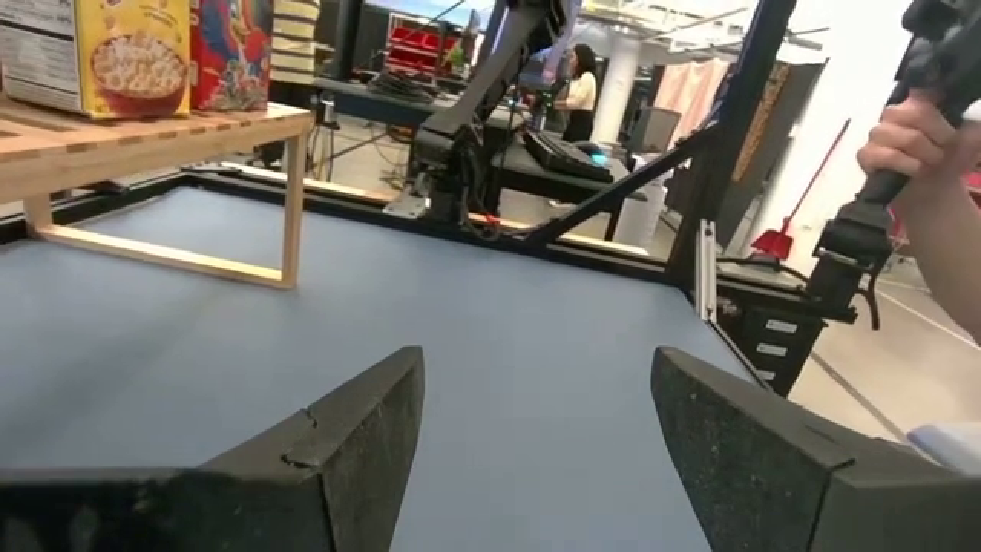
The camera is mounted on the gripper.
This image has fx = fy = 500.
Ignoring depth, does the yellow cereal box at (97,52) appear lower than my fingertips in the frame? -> no
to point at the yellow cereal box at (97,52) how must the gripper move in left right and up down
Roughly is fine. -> 192 millimetres left and 77 millimetres up
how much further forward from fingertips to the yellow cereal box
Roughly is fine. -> 148 millimetres
